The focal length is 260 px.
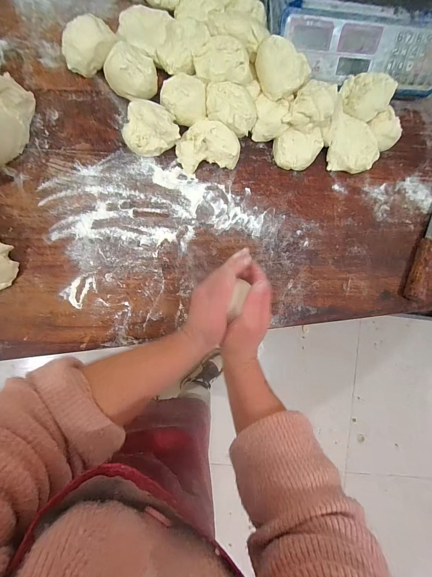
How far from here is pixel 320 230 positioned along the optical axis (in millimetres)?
448

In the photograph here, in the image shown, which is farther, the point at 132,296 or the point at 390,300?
the point at 390,300

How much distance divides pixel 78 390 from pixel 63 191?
0.286 m

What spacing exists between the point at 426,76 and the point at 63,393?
704 mm

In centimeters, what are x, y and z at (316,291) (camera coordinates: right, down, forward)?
(16.7, 0.6, 43.9)

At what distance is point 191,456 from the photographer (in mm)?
590

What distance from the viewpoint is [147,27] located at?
38.8 centimetres

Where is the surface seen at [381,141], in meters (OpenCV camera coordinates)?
(0.275, -0.243, 0.437)

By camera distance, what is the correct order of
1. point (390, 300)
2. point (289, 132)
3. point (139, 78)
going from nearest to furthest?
point (139, 78) → point (289, 132) → point (390, 300)

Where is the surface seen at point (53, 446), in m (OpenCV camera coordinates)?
(-0.142, 0.138, 0.231)

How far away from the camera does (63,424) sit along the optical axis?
0.239 metres

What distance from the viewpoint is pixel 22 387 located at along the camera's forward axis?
24.6cm

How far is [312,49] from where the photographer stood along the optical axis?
40.1 cm

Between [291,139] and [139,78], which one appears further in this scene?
[291,139]

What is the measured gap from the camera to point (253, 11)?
389mm

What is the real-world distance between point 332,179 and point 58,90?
1.478 ft

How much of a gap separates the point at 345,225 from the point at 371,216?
0.055 metres

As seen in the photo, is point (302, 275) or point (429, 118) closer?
point (302, 275)

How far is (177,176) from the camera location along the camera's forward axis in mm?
412

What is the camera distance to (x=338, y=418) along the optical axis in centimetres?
126.4

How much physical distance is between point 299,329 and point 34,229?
3.674 ft

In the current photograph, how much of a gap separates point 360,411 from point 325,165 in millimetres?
1253

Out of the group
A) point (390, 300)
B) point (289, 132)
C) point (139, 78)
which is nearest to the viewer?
point (139, 78)
